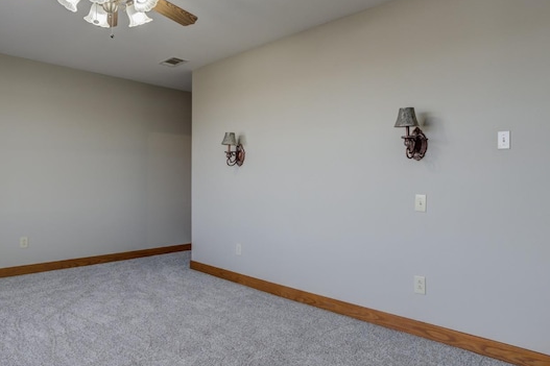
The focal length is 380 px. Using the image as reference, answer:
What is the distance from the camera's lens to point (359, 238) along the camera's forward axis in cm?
301

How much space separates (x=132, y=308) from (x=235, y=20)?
8.40ft

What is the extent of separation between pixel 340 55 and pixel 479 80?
1126 mm

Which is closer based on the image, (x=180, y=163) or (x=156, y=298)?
(x=156, y=298)

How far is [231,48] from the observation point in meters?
3.88

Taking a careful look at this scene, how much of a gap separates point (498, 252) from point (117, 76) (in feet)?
15.6

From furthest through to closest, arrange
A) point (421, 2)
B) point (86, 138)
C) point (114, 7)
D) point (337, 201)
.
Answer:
1. point (86, 138)
2. point (337, 201)
3. point (421, 2)
4. point (114, 7)

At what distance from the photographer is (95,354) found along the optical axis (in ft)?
7.76

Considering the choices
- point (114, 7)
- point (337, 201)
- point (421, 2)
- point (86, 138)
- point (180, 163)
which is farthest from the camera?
point (180, 163)

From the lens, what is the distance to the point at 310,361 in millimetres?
2274

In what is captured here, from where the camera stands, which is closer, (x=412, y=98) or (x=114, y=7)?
(x=114, y=7)

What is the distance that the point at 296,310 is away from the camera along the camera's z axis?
3188 mm

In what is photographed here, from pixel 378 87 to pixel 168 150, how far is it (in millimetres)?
3663

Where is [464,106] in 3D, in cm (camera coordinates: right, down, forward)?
(123, -49, 246)

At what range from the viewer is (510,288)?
2282 millimetres

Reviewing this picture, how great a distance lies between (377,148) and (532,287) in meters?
1.31

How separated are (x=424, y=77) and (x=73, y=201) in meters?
4.20

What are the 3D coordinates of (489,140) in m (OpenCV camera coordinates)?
(1.33, -0.26, 2.36)

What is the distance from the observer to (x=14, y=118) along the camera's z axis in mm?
4263

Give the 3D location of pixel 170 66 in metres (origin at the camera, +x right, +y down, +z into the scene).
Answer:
(-1.23, -1.38, 4.48)

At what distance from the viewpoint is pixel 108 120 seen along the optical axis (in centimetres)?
502

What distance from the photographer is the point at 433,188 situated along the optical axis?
8.54 feet

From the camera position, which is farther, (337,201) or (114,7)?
(337,201)
